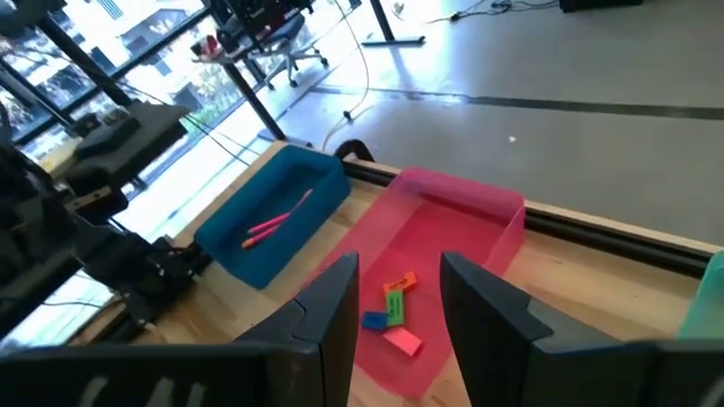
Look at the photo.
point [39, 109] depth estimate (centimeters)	263.0
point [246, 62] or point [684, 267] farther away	point [246, 62]
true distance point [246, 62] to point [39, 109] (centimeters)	162.4
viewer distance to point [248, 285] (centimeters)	61.1
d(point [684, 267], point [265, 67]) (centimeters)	406.9
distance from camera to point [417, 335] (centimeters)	42.7
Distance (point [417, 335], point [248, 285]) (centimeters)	31.8
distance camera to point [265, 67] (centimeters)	385.9
